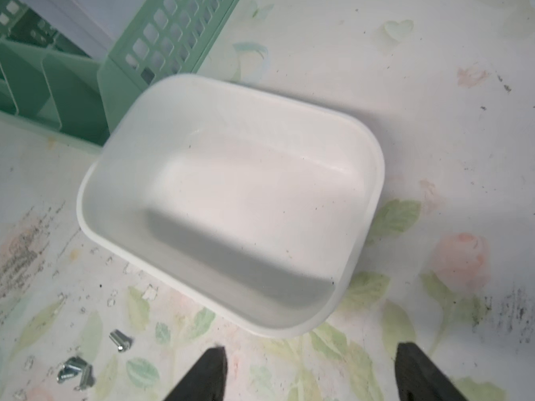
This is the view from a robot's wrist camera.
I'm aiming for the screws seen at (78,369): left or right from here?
My answer: left.
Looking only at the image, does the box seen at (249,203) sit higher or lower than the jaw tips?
The box seen at (249,203) is higher in the image.
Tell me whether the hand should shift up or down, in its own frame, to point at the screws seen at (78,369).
You'd move down.
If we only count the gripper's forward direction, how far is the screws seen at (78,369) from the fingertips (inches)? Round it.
Around 4 inches to go.
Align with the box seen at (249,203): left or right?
Left, that's it.
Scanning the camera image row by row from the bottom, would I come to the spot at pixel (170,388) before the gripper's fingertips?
Yes.
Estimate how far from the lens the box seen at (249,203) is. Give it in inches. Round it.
Depth: 11 inches.
